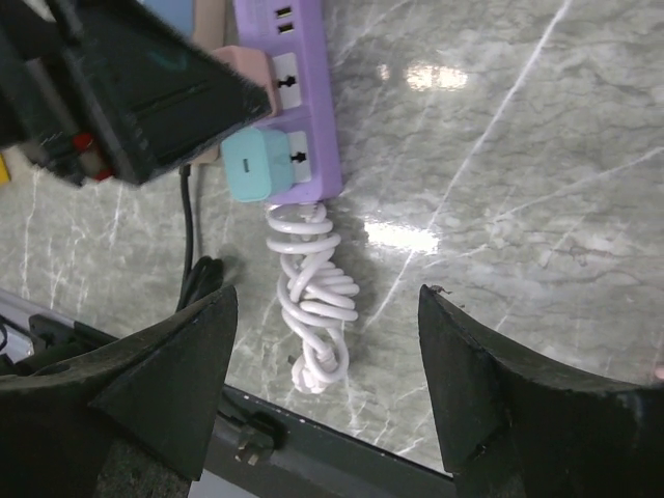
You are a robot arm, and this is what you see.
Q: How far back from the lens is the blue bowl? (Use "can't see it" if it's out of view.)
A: can't see it
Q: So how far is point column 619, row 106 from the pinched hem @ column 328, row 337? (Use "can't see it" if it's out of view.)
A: can't see it
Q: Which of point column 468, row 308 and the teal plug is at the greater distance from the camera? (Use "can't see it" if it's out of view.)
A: I think point column 468, row 308.
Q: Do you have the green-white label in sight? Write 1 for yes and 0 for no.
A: 0
